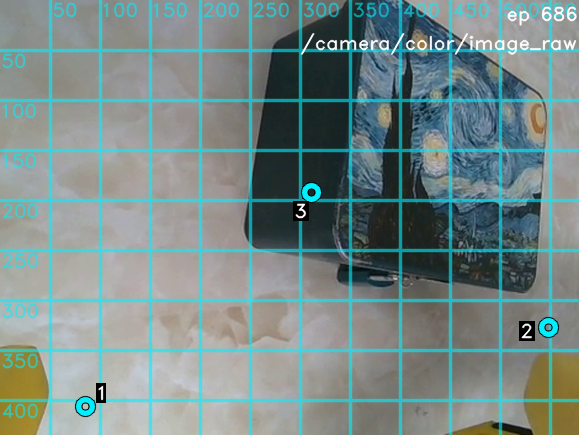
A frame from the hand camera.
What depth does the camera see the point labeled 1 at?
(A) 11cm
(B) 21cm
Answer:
B
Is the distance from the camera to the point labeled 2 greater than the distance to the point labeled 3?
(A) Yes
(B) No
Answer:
A
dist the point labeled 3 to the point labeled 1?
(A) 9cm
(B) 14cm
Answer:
B
